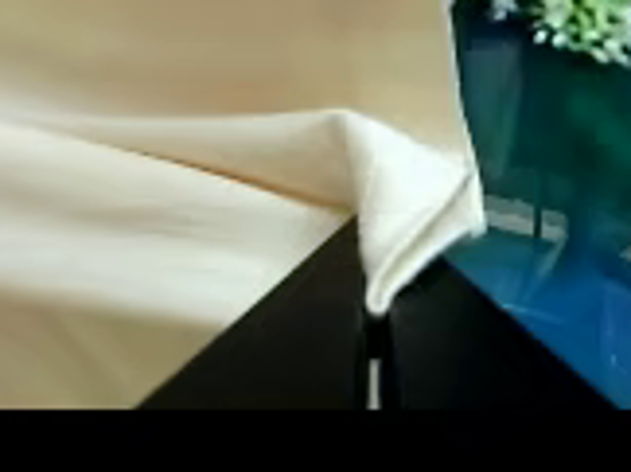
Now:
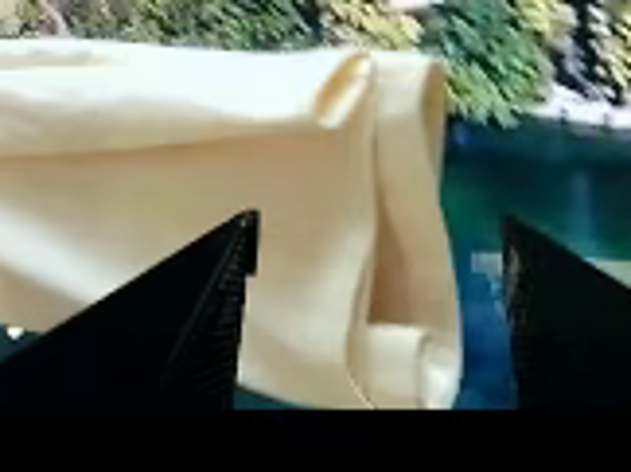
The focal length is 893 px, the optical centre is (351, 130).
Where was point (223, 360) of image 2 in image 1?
on the gripper
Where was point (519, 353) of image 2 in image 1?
on the gripper
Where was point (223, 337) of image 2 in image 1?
on the gripper
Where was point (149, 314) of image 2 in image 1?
on the gripper
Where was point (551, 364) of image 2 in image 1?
on the gripper
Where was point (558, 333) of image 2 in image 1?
on the gripper
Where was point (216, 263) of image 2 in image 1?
on the gripper
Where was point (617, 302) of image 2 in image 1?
on the gripper
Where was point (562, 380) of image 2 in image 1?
on the gripper
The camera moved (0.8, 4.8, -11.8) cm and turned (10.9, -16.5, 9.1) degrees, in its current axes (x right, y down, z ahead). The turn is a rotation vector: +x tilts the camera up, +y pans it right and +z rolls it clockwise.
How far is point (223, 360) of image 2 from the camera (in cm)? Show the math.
Same point in image 1: it moves with the camera, so can't triangulate
Depth by eye ≈ 14.9 cm
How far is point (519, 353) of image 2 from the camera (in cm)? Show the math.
Same point in image 1: it moves with the camera, so can't triangulate
Depth by eye ≈ 15.3 cm
